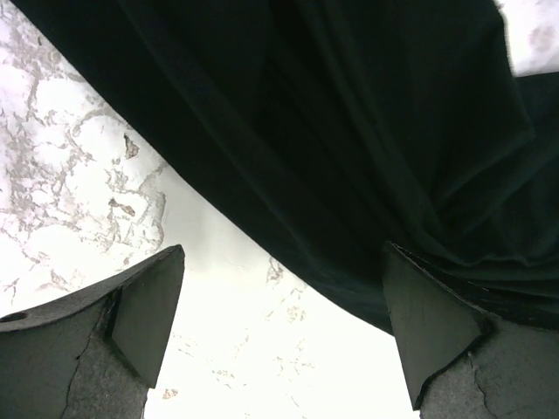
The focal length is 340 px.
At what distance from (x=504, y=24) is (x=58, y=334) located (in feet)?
0.669

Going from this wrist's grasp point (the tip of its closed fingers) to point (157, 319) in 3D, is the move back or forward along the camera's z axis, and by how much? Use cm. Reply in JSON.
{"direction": "back", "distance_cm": 3.2}

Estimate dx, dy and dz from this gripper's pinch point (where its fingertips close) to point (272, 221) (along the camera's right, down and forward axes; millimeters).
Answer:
(-4, -13, 25)

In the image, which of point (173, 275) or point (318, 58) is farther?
point (318, 58)

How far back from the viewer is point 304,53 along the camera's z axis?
154 millimetres

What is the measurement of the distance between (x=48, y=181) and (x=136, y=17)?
8.6 centimetres

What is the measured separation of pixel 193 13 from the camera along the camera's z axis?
14.0 centimetres

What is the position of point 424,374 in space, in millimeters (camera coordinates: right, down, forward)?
(42, 50, 103)

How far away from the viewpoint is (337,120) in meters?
0.165

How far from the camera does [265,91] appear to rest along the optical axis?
0.522ft

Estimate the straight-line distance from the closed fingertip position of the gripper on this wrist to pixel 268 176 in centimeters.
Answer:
3.7

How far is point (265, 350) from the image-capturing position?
208 millimetres

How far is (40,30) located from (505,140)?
21.1 cm

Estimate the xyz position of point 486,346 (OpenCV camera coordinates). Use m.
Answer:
(0.042, 0.028, 0.071)

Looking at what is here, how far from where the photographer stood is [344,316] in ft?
0.683

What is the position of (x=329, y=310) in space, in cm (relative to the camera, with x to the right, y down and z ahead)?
(2.7, 6.0, 20.5)

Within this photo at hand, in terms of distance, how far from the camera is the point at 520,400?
64 mm

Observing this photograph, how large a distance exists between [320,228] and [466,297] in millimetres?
86

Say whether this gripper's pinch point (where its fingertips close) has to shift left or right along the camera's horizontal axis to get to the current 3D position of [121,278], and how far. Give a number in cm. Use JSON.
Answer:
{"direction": "left", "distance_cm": 4.9}

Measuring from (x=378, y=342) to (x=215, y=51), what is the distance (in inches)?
7.53

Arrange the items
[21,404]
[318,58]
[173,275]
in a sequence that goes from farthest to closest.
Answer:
[318,58] → [173,275] → [21,404]

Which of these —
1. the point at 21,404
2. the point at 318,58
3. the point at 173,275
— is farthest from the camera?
the point at 318,58

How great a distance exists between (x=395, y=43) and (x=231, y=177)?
9.9 centimetres

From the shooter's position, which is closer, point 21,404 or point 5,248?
point 21,404

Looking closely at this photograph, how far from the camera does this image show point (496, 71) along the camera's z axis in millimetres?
159

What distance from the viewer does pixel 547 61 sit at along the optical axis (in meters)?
0.173
